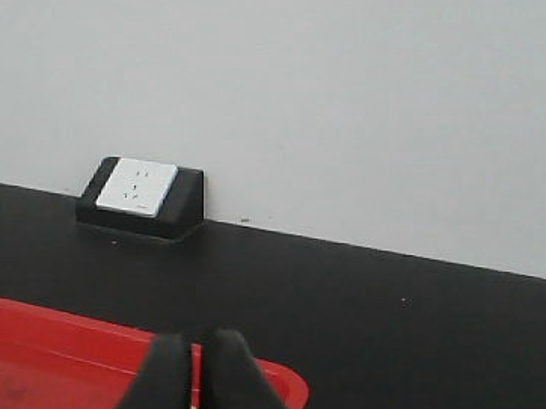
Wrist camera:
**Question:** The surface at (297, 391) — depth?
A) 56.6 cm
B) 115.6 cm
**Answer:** A

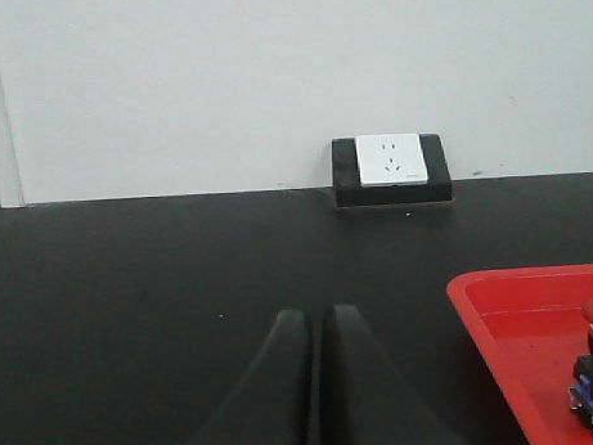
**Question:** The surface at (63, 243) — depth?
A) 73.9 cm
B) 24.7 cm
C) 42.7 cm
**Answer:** A

